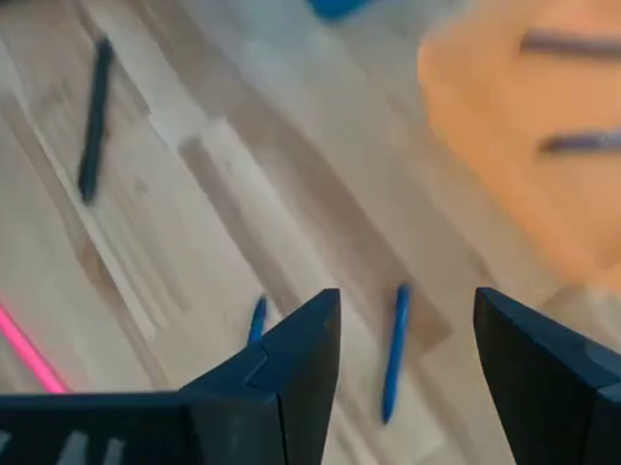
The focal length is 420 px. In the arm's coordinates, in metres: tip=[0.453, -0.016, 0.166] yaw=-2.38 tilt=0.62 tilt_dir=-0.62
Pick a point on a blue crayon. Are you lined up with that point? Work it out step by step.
Blue crayon: pixel (404, 295)
Going straight down, the gripper lands at: (424, 327)
Offset right in the picture ≈ -0.013 m
Offset up in the picture ≈ 0.020 m
Picture right, in the arm's axes = (cos(yaw), sin(yaw)) = (cos(-2.38), sin(-2.38)) = (-0.724, -0.690)
Picture up, in the arm's axes = (-sin(yaw), cos(yaw)) = (0.690, -0.724)
Move = offset right × picture right + offset up × picture up = -0.013 × (-0.724, -0.690) + 0.020 × (0.690, -0.724) = (0.023, -0.006) m
Target = tip + move = (0.453, -0.016) + (0.023, -0.006) = (0.476, -0.022) m
Distance to move = √(0.023² + (-0.006)²) = 0.024 m
Lined up (within 0.02 m)? 0.024 ≥ 0.02, so no
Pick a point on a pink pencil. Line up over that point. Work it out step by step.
Pink pencil: pixel (35, 362)
Going straight down, the gripper lands at: (424, 327)
Offset right in the picture ≈ -0.270 m
Offset up in the picture ≈ -0.026 m
Picture right, in the arm's axes = (cos(yaw), sin(yaw)) = (cos(-2.38), sin(-2.38)) = (-0.724, -0.690)
Picture up, in the arm's axes = (-sin(yaw), cos(yaw)) = (0.690, -0.724)
Move = offset right × picture right + offset up × picture up = -0.270 × (-0.724, -0.690) + (-0.026) × (0.690, -0.724) = (0.178, 0.205) m
Target = tip + move = (0.453, -0.016) + (0.178, 0.205) = (0.631, 0.189) m
Distance to move = √(0.178² + 0.205²) = 0.271 m
Lined up before moving (within 0.02 m)? 0.271 ≥ 0.02, so no
